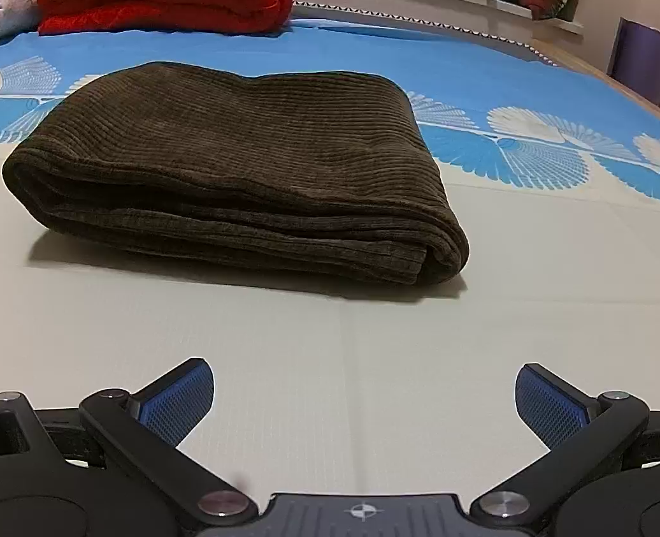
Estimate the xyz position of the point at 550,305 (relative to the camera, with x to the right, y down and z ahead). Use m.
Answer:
(0.153, 0.027, 0.308)

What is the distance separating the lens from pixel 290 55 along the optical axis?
2.613 ft

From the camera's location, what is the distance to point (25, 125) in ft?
1.497

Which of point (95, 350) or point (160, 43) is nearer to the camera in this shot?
point (95, 350)

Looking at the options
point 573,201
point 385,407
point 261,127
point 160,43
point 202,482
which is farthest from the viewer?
point 160,43

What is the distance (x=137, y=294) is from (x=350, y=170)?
17.4cm

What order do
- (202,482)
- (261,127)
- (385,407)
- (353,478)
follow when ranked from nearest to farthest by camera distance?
1. (202,482)
2. (353,478)
3. (385,407)
4. (261,127)

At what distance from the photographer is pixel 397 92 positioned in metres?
0.452

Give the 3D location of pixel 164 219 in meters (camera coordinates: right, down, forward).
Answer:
(-0.098, -0.029, 0.270)

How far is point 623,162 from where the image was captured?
60.8cm

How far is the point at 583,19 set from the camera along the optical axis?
4.283 ft

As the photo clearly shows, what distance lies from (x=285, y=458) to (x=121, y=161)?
20.4 cm

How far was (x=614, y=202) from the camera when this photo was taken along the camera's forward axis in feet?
1.578

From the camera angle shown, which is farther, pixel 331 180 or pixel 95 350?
pixel 331 180

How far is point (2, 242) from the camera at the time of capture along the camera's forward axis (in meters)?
0.290

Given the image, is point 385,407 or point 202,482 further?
point 385,407

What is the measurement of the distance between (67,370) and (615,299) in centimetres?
37.4

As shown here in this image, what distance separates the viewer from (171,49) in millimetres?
760

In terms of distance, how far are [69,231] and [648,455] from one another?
0.310m

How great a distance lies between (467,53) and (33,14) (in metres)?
1.037

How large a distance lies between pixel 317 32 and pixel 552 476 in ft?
3.602

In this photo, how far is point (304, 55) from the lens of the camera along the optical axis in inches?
31.96

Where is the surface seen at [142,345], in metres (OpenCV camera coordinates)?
(-0.101, 0.042, 0.239)
